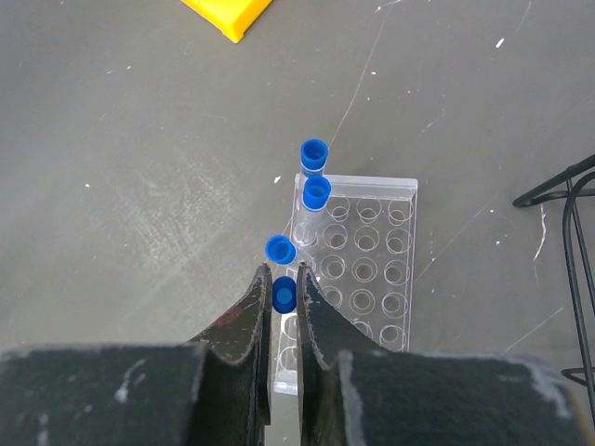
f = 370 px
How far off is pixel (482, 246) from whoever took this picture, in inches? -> The camera is 9.4 in from pixel (482, 246).
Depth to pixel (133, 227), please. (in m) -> Roughly 0.284 m from the viewpoint.
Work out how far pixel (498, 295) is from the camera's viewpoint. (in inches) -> Roughly 9.1 in.
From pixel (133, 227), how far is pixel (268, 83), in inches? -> I'd say 6.1 in.
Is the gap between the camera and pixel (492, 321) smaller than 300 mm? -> yes
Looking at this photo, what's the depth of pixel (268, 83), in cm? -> It's roughly 28.4 cm from the lens.
